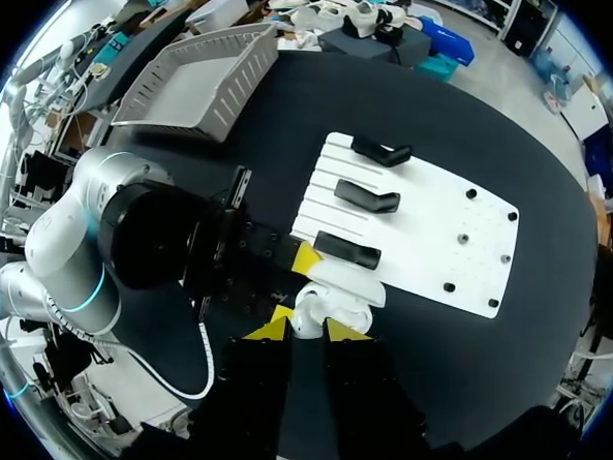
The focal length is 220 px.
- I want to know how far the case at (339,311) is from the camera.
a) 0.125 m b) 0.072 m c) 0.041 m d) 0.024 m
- a
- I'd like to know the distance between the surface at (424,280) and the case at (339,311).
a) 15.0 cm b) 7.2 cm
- a
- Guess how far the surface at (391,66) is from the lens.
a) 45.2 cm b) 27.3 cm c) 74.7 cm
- b
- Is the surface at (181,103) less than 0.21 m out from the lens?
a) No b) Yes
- a
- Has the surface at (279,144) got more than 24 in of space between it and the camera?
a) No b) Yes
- a
